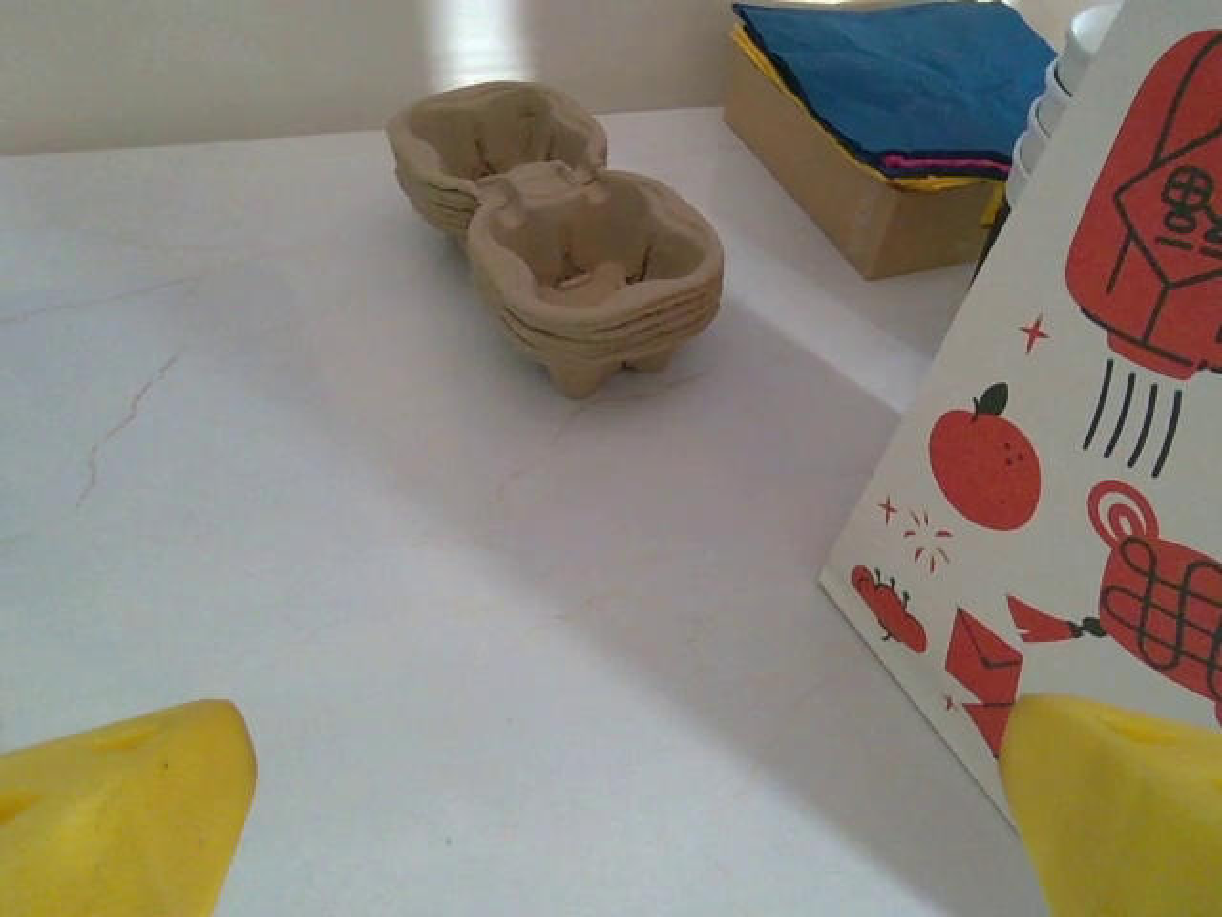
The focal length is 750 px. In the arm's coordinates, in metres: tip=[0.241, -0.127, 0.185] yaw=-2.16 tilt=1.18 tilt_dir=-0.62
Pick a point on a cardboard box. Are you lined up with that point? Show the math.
Cardboard box: at (892, 230)
Where the gripper would land if it went straight down: below the picture
Offset right in the picture ≈ 0.160 m
Offset up in the picture ≈ 0.332 m
Picture right, in the arm's axes = (cos(yaw), sin(yaw)) = (cos(-2.16), sin(-2.16)) = (-0.556, -0.831)
Picture up, in the arm's axes = (-sin(yaw), cos(yaw)) = (0.831, -0.556)
Move = offset right × picture right + offset up × picture up = 0.160 × (-0.556, -0.831) + 0.332 × (0.831, -0.556) = (0.187, -0.318) m
Target = tip + move = (0.241, -0.127) + (0.187, -0.318) = (0.428, -0.445) m
Distance to move = √(0.187² + (-0.318)²) = 0.369 m
Lined up (within 0.02 m)? 0.369 ≥ 0.02, so no
